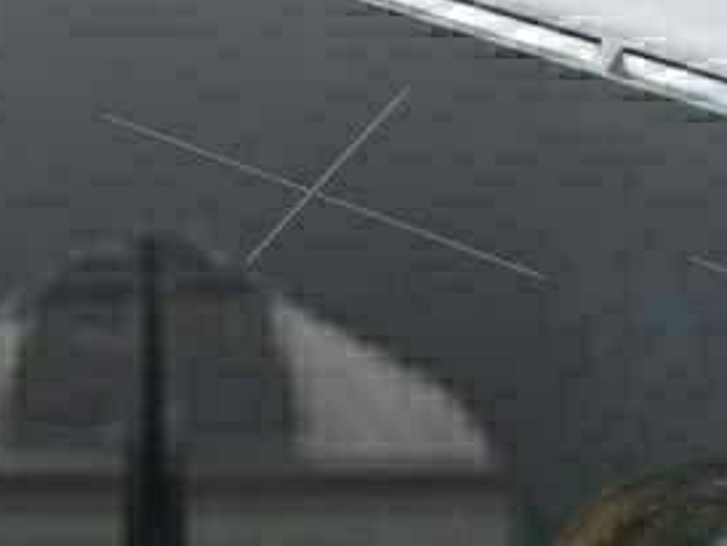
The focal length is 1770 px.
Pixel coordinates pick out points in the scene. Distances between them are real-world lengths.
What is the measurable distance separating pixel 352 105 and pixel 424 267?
0.13 m

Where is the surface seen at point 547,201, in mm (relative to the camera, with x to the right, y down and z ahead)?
(86, -34, 853)

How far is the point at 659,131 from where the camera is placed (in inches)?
36.11

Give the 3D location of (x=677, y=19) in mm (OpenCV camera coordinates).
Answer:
(167, -136, 975)

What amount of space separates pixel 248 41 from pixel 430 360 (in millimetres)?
253

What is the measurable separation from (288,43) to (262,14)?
30 mm

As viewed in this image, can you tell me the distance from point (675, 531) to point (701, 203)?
0.804 ft

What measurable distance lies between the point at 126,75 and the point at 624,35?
28.0 centimetres

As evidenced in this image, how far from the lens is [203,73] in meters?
0.89

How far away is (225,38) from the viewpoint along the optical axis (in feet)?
3.03

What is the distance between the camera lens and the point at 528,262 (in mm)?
812

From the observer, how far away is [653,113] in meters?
0.93

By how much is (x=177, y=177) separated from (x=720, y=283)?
0.819ft

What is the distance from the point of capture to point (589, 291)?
801 mm

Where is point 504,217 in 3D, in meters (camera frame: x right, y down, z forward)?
(0.065, -0.026, 0.837)

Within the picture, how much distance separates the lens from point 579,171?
0.88 metres

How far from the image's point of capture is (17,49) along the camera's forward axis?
882 mm

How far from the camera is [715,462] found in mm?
685
